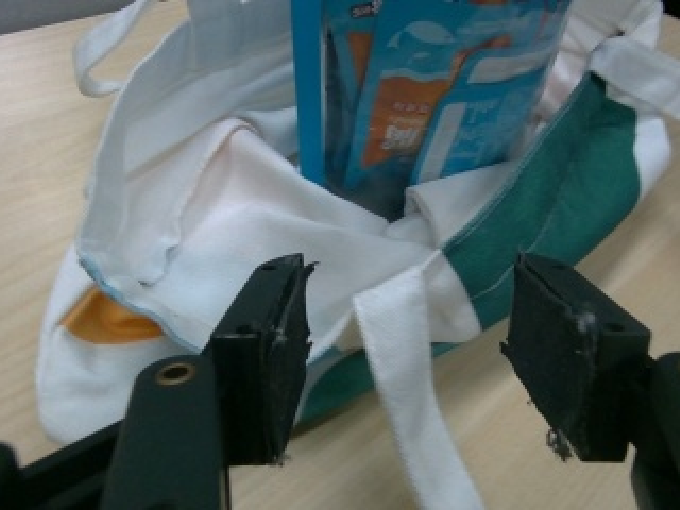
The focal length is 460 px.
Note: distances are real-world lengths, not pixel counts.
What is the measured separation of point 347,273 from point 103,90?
220 mm

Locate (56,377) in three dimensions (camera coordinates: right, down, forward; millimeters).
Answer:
(-92, 40, 157)

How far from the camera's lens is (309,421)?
17.6 cm

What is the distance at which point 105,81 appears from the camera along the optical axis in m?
0.317

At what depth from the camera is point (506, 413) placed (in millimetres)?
181

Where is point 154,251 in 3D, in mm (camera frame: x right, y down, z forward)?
(-83, -1, 213)

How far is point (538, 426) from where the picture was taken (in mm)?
177

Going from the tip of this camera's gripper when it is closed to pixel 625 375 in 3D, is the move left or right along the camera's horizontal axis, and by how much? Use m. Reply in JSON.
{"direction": "right", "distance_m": 0.026}

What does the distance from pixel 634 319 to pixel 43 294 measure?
22.6cm

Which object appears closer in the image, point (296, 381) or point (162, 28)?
point (296, 381)

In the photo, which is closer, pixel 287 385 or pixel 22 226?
pixel 287 385

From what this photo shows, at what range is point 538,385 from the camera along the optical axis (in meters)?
0.086

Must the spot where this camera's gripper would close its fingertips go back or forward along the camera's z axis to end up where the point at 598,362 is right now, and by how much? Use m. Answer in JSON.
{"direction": "back", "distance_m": 0.044}

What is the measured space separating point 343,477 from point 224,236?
118 millimetres

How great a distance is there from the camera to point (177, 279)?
0.684ft

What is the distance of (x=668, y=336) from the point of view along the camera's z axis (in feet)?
0.674

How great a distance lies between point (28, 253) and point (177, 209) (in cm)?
7.1

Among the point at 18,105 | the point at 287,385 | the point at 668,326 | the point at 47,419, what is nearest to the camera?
the point at 287,385

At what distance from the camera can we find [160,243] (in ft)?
0.709

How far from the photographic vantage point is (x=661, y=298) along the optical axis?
8.66 inches

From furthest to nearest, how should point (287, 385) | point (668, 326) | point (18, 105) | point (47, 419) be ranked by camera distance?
1. point (18, 105)
2. point (668, 326)
3. point (47, 419)
4. point (287, 385)

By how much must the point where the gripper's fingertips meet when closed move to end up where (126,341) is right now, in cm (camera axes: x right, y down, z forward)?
(-9.8, 2.5, 6.6)

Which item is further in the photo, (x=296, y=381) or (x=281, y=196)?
(x=281, y=196)

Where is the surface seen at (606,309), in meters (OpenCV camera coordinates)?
(0.045, 0.009, 0.074)

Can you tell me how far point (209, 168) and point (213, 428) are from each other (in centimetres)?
19.3

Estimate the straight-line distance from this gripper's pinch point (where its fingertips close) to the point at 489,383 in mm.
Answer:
99

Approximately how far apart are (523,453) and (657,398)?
0.414 ft
